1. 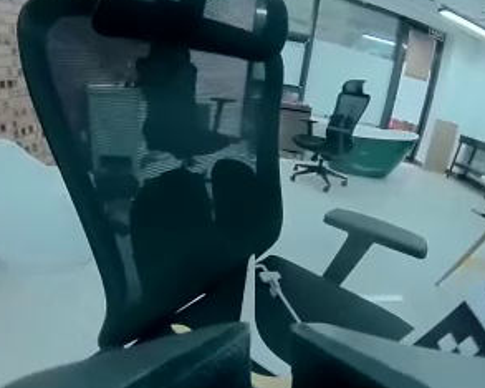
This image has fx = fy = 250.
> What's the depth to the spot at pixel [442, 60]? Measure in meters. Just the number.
5.14
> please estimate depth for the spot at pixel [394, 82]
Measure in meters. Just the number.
5.70
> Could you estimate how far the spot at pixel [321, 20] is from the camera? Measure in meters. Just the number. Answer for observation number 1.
5.17
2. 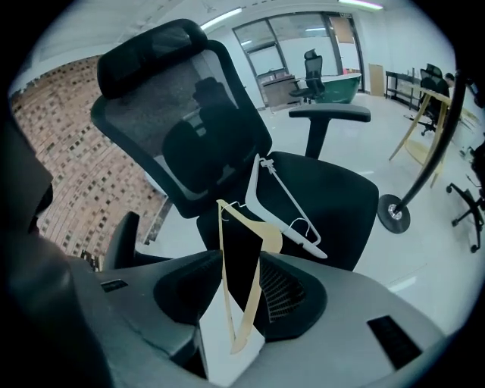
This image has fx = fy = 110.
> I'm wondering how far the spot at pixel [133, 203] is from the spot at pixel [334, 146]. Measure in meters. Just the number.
3.47
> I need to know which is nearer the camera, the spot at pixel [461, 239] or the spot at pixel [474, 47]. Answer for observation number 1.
spot at pixel [461, 239]
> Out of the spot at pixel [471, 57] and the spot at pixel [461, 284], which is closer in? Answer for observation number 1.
spot at pixel [461, 284]
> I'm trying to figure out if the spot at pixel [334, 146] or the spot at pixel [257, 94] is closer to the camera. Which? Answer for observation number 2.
spot at pixel [334, 146]
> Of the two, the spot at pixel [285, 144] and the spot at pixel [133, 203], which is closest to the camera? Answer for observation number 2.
spot at pixel [133, 203]
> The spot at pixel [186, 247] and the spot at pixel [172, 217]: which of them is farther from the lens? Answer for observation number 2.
spot at pixel [172, 217]
